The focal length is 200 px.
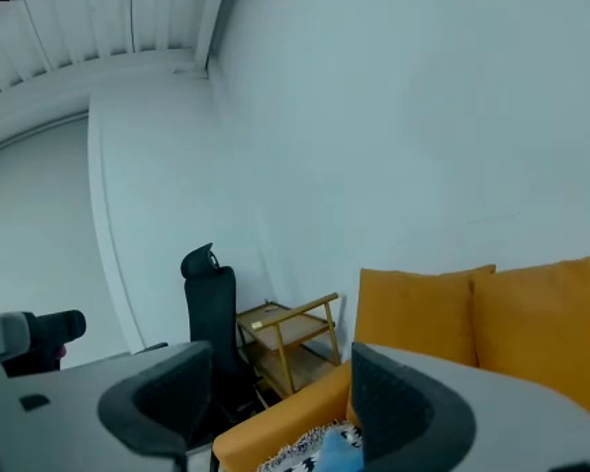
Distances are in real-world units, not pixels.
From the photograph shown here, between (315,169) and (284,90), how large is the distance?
0.41m

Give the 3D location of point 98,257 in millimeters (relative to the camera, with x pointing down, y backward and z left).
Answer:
(126, -1026, 1307)

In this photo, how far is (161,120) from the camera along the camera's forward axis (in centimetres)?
122.3

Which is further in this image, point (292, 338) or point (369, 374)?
point (292, 338)

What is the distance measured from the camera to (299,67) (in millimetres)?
718

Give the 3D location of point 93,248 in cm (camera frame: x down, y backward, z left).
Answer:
(7.0, -101.4, 134.8)

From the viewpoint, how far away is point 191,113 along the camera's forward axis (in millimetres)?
1337

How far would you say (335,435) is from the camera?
405 millimetres

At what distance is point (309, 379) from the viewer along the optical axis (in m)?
0.76

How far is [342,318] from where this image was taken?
2.782ft

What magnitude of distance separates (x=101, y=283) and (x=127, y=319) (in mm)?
353

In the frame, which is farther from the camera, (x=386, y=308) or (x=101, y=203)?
(x=101, y=203)

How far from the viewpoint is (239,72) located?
3.674 ft

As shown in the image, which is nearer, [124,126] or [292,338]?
[292,338]

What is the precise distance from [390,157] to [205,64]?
183.1 cm

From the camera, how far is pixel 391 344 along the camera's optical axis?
469mm

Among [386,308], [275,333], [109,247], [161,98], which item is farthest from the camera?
[161,98]

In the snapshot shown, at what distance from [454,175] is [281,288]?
1.05m

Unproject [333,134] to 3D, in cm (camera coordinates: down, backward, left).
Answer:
(-35.6, -68.5, -13.7)

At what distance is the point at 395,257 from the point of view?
1.935 feet

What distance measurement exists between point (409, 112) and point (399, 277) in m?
0.43

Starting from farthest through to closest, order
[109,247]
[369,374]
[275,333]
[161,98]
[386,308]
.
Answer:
[161,98], [109,247], [275,333], [386,308], [369,374]

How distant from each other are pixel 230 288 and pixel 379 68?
3.226 ft
